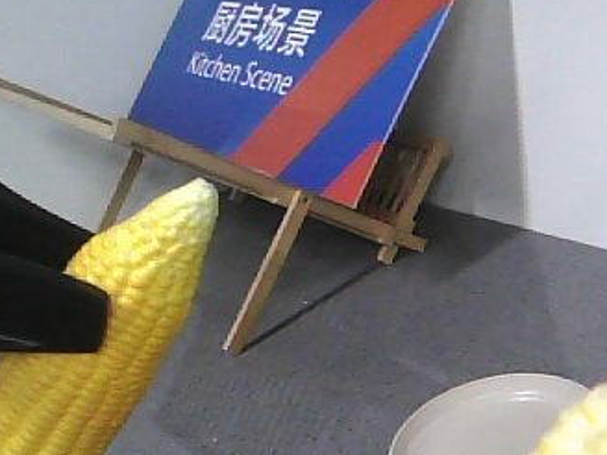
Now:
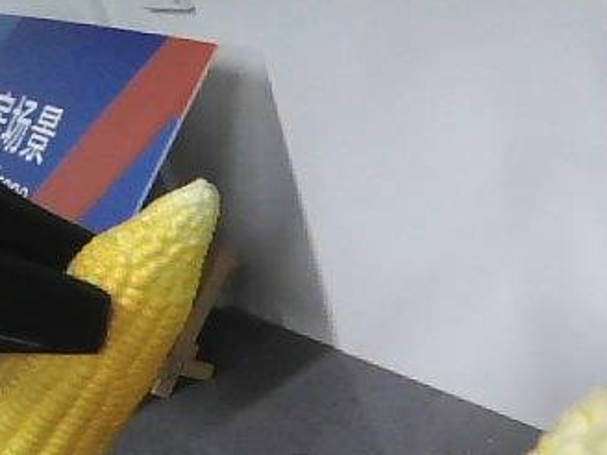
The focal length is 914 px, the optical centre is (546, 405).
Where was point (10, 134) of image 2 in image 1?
[263, 36]
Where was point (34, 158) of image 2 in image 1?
[294, 52]
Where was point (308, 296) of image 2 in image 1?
[508, 183]
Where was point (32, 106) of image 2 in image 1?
[285, 11]
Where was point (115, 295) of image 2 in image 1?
moved
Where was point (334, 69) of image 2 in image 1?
out of view
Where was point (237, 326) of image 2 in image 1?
[434, 214]
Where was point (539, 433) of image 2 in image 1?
out of view
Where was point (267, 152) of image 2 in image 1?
[492, 52]
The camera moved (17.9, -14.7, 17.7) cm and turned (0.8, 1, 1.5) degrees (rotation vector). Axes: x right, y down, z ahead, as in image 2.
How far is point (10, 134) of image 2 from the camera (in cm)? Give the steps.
Match in image 1: (263, 36)
Lens distortion: small
Corrected for the turn = (263, 36) rotated by (-0.8, -1, -1.5) degrees = (238, 56)
Parallax in x = 238 - 10 = 228 px
Pixels from centre = 238 - 546 = -308 px
Depth = (focal length × move right - pixels from centre × move ahead) / parallax = (914 × 17.9 - (-308) × 17.7) / 228 = (16360.6 - (-5451.6)) / 228 = 21812.2 / 228 = 95.7 cm
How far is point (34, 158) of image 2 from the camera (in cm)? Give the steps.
Match in image 1: (294, 52)
Lens distortion: small
Corrected for the turn = (294, 52) rotated by (-0.8, -1, -1.5) degrees = (269, 72)
Parallax in x = 269 - 34 = 235 px
Pixels from centre = 269 - 546 = -277 px
Depth = (focal length × move right - pixels from centre × move ahead) / parallax = (914 × 17.9 - (-277) × 17.7) / 235 = (16360.6 - (-4902.9)) / 235 = 21263.5 / 235 = 90.5 cm
